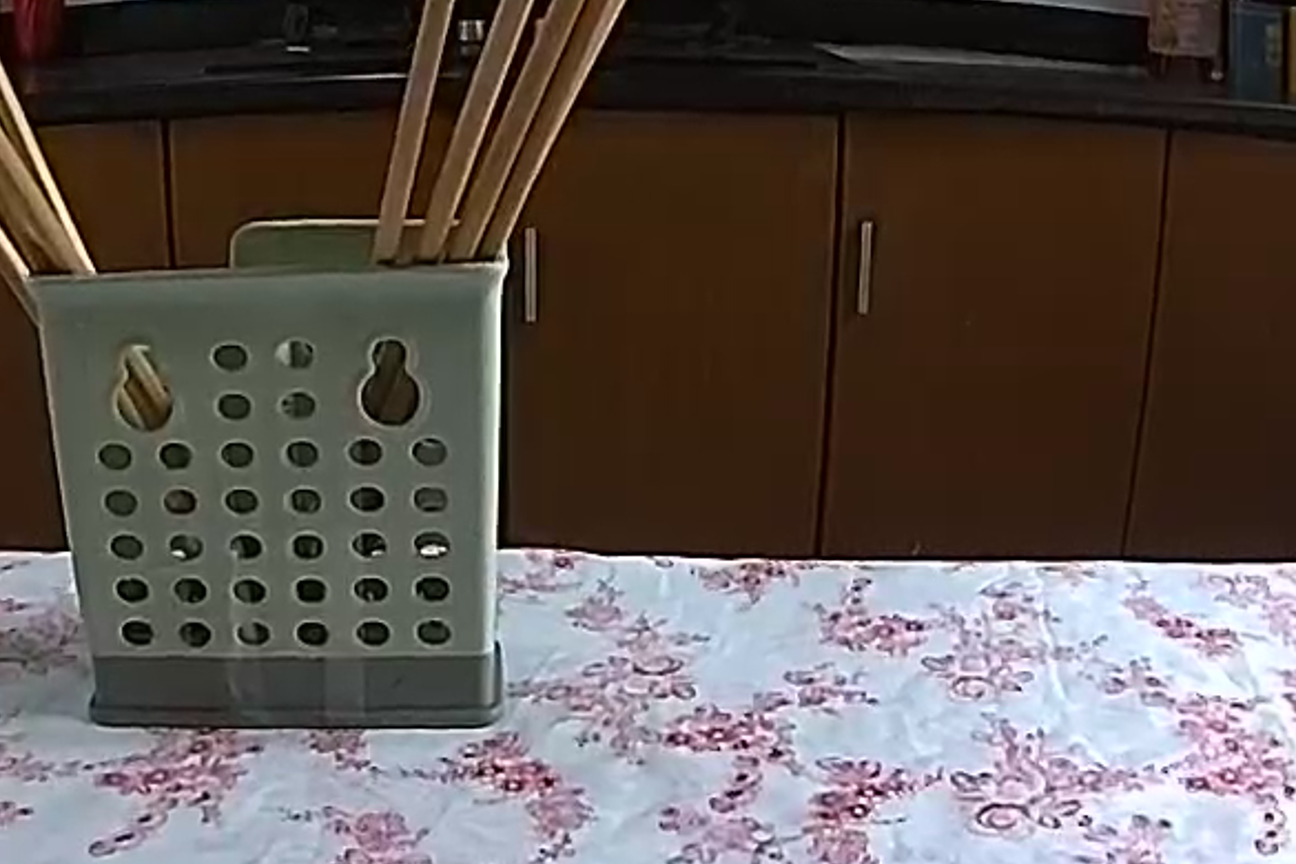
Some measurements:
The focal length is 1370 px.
How wide should I open the fingers to get around the perforated utensil caddy at (282, 546) in inches? Roughly is fine. Format: JSON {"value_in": 5}
